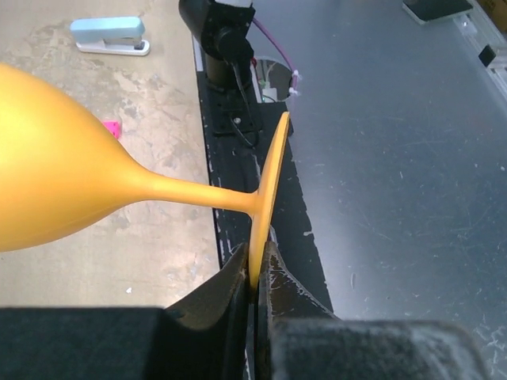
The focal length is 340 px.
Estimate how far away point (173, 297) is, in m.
0.362
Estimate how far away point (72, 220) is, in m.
0.125
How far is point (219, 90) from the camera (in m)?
0.485
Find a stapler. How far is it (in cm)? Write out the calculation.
Location: (111, 35)
Endpoints: (73, 36), (141, 36)
Size in the image = 141 − 73 = 68 px
Actual size ≈ 9.8 cm
Depth = focal length × actual size ÷ size in the image = 340 × 9.8 ÷ 68 = 49.0 cm
